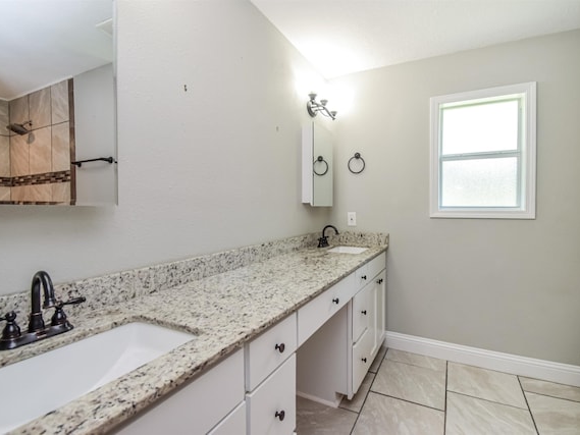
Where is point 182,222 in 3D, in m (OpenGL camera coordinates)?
(-0.46, -0.02, -1.27)

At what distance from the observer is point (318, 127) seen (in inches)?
88.9

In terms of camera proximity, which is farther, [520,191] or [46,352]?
[520,191]

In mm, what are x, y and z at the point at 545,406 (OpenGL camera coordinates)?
(1524, -1127, -1667)

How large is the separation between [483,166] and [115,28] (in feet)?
7.82

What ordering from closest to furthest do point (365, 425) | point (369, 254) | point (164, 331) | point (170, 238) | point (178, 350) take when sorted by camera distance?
point (178, 350) → point (164, 331) → point (170, 238) → point (365, 425) → point (369, 254)

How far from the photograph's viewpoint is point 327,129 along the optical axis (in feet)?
8.02

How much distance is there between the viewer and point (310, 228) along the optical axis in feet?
7.82

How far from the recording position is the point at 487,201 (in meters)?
2.14

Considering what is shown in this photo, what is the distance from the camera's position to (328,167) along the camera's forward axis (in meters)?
2.46

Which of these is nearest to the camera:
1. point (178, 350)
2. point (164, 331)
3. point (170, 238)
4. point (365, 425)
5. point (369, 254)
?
point (178, 350)

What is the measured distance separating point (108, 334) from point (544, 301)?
2.56 metres

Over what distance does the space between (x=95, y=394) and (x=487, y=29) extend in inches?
104

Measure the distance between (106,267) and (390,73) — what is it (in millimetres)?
2438

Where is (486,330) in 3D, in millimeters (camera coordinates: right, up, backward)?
(1476, -847, -2116)

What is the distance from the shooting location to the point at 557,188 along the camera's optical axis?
74.6 inches

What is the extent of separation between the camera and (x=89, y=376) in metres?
0.76

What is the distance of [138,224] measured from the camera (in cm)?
110

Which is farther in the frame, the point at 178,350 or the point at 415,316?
the point at 415,316

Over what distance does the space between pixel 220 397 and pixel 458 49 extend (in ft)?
8.64

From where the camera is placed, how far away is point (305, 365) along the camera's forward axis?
1.79m

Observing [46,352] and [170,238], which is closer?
[46,352]

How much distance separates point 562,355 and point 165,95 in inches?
112
